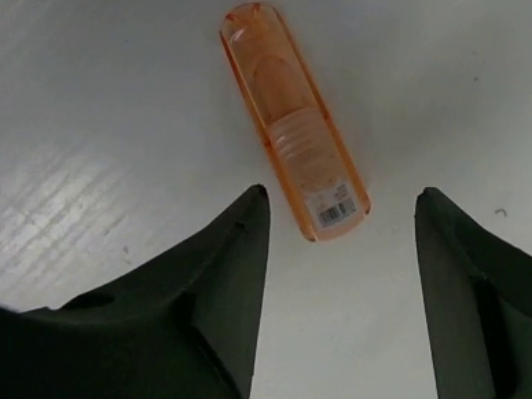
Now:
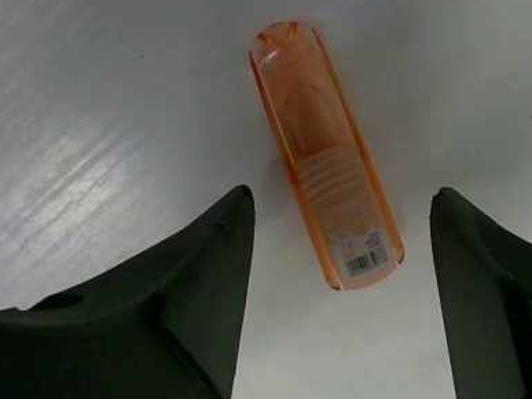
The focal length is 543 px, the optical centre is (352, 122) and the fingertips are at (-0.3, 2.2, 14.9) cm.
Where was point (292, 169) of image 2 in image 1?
[264, 132]
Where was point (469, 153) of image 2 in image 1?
[419, 114]
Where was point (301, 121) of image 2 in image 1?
[269, 89]
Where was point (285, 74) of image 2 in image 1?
[252, 48]
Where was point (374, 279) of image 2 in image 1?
[345, 230]
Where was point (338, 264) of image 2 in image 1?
[312, 217]
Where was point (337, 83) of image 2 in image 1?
[298, 54]
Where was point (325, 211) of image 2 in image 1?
[296, 168]
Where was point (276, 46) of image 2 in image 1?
[243, 24]
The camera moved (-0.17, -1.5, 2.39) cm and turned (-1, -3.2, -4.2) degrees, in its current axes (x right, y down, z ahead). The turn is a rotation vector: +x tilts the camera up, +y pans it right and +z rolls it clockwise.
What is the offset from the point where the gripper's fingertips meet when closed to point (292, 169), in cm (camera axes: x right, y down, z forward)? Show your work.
Match in image 1: (264, 132)
Lens distortion: small
Corrected for the turn = (264, 132) rotated by (1, 3.2, 4.2) degrees = (295, 117)
Shift in y = 117 - 169 = -52 px
Pixels from centre = 117 - 122 = -5 px
Depth = (focal length × move down - pixels from centre × move ahead) / shift = (543 × (-1.5) - (-5) × 2.39) / (-52) = (-814.5 - (-11.95)) / (-52) = -802.55 / (-52) = 15.4 cm
Right of the camera = (x - centre x) × depth / focal length = (292 - 352) × 15.4 / 543 = -1.7 cm
Down from the camera = (y - centre y) × depth / focal length = (169 - 122) × 15.4 / 543 = 1.3 cm
Offset = (right, down, depth) - fingertips = (-1.7, 1.3, 15.4) - (-0.3, 2.2, 14.9) = (-1.4, -0.9, 0.5) cm
Between the fingers? maybe
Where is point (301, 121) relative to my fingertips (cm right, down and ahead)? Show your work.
Match in image 1: (269, 89)
Lens distortion: small
Corrected for the turn = (269, 89) rotated by (1, 3.2, 4.2) degrees = (303, 75)
Shift in y = 75 - 121 = -46 px
Pixels from centre = 75 - 122 = -47 px
Depth = (focal length × move down - pixels from centre × move ahead) / shift = (543 × (-1.5) - (-47) × 2.39) / (-46) = (-814.5 - (-112.33)) / (-46) = -702.17 / (-46) = 15.3 cm
Right of the camera = (x - centre x) × depth / focal length = (301 - 352) × 15.3 / 543 = -1.4 cm
Down from the camera = (y - centre y) × depth / focal length = (121 - 122) × 15.3 / 543 = 0.0 cm
Offset = (right, down, depth) - fingertips = (-1.4, 0.0, 15.3) - (-0.3, 2.2, 14.9) = (-1.1, -2.2, 0.4) cm
Between the fingers? no
